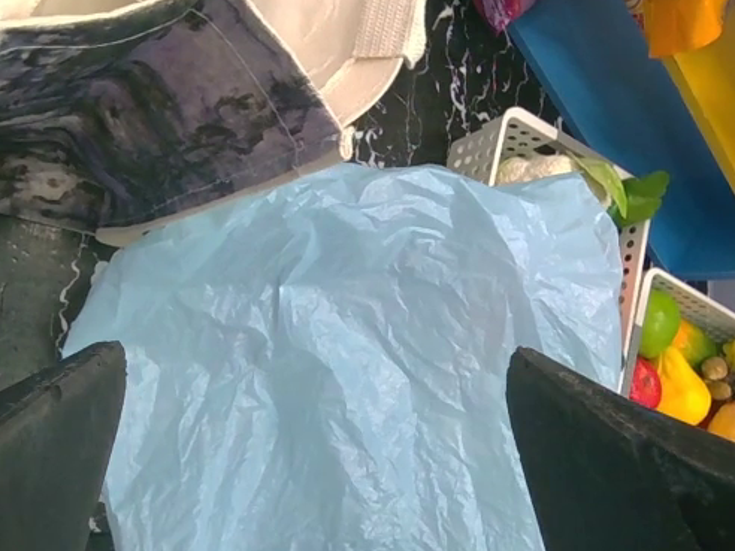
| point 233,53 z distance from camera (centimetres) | 23.6 |
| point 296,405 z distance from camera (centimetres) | 42.1 |
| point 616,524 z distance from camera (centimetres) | 9.8 |
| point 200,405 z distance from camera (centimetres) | 41.3 |
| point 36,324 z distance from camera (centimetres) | 43.3 |
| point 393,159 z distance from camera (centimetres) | 60.4 |
